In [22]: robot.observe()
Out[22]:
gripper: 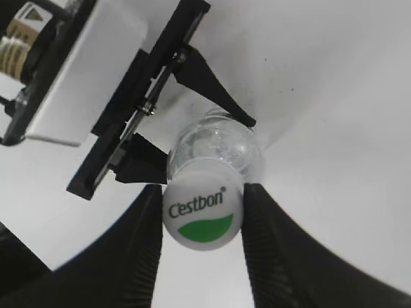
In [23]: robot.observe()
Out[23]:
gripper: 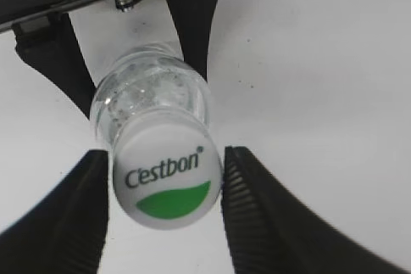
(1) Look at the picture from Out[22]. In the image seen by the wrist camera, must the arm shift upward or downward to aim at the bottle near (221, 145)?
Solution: up
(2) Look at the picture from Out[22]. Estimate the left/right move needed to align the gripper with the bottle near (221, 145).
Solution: right: 0.9 cm
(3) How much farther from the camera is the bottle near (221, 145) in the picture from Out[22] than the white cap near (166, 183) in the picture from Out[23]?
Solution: 3.0 cm
